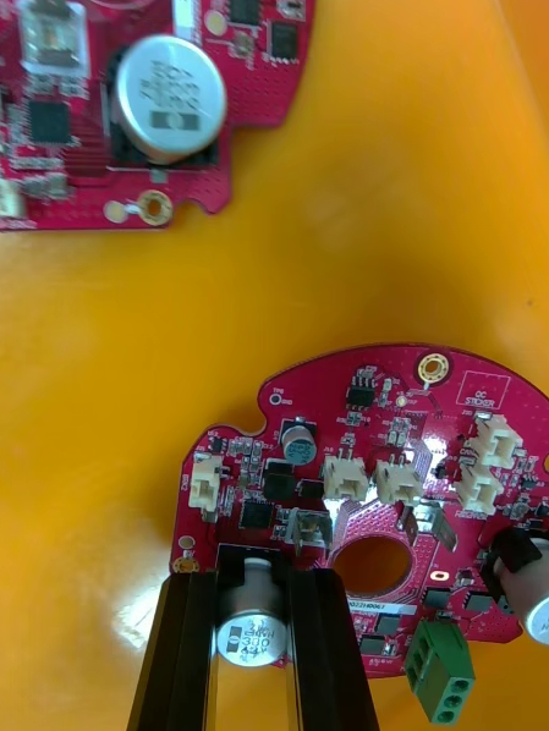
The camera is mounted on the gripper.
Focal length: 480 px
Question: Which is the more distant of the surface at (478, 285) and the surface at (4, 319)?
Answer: In terms of distance to the camera, between the surface at (478, 285) and the surface at (4, 319) the larger belongs to the surface at (478, 285).

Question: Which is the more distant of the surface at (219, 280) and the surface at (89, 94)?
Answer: In terms of distance to the camera, between the surface at (219, 280) and the surface at (89, 94) the larger belongs to the surface at (219, 280).

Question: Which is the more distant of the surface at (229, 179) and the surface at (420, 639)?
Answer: In terms of distance to the camera, between the surface at (229, 179) and the surface at (420, 639) the larger belongs to the surface at (420, 639).

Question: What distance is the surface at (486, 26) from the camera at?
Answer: From where the picture was taken, the surface at (486, 26) is about 99 mm away.

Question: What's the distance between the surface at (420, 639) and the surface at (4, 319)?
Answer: The distance separating the surface at (420, 639) and the surface at (4, 319) is roughly 118 mm.

